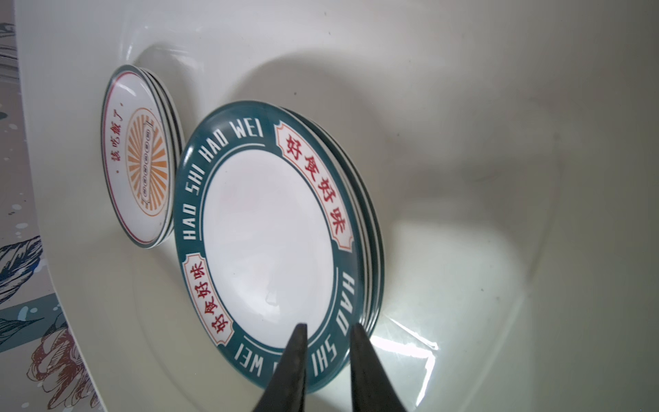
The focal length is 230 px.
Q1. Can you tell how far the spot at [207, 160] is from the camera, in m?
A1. About 0.174 m from the camera.

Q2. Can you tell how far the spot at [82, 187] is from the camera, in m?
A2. About 0.303 m from the camera.

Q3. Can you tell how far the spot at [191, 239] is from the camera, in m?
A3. About 0.201 m from the camera.

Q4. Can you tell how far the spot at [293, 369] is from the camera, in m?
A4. About 0.069 m from the camera.

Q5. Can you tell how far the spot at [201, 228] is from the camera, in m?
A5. About 0.198 m from the camera.

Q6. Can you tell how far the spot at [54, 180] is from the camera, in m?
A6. About 0.283 m from the camera.

